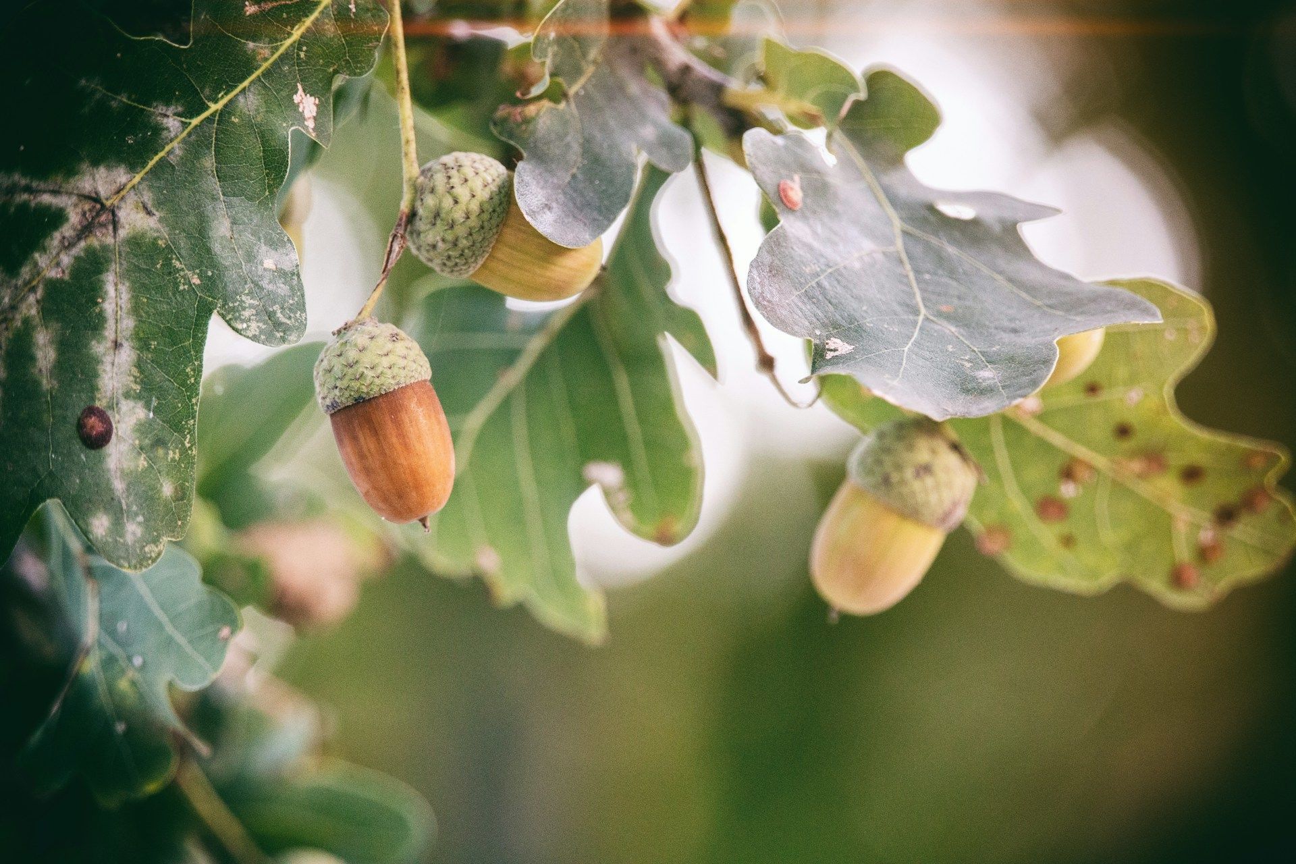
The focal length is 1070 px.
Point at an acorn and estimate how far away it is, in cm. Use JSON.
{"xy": [388, 418], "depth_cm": 12.2}
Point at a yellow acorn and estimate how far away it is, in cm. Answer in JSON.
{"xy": [891, 516], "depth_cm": 15.7}
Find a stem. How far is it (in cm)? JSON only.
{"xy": [738, 283], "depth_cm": 13.2}
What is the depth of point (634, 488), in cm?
19.0
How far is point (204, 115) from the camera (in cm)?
12.0
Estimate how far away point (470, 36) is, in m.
0.165
